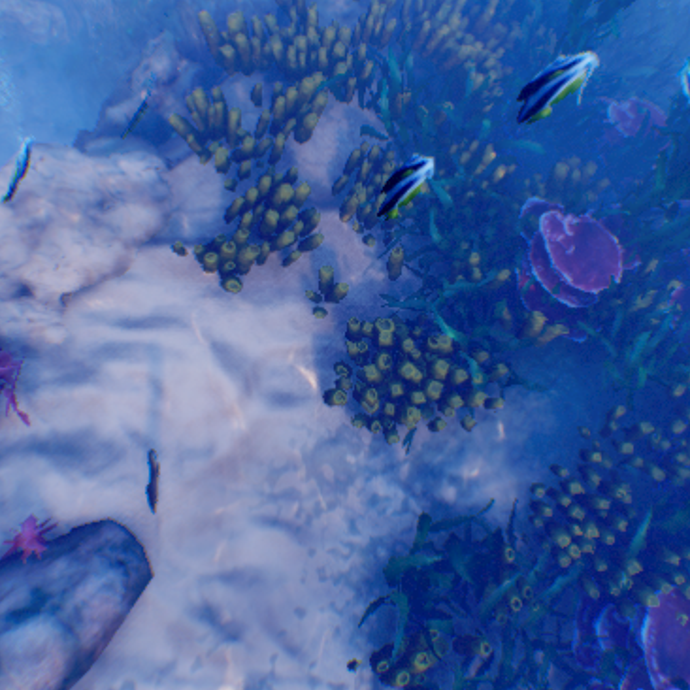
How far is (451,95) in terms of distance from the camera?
774 centimetres

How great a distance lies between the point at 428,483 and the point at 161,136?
5806 mm

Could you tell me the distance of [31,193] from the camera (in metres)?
6.12

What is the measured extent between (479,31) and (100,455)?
7.66m

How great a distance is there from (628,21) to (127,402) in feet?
33.6

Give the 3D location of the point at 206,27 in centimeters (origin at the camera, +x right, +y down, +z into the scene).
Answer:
(-173, -400, 737)

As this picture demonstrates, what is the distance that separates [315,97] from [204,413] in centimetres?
394

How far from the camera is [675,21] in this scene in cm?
1068

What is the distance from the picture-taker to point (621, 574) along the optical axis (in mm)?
6158

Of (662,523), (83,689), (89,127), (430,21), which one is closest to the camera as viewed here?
(83,689)

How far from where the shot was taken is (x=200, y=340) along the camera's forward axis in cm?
642

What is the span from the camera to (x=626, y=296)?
23.2 ft

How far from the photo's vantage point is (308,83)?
22.1 ft

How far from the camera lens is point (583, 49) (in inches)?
267

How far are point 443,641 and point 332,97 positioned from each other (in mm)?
6391

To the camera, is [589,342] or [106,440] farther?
[589,342]

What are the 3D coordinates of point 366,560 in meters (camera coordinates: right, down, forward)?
(0.24, 2.24, 6.47)

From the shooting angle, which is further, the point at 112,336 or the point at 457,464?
the point at 457,464

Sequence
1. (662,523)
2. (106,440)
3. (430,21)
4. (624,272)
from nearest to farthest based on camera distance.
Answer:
(106,440) < (662,523) < (624,272) < (430,21)

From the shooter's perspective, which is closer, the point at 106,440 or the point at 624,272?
the point at 106,440

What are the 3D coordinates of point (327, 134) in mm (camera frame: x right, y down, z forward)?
(-217, -2671, 7464)

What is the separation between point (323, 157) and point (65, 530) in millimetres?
4911

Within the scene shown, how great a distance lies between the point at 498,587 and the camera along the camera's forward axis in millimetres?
6103
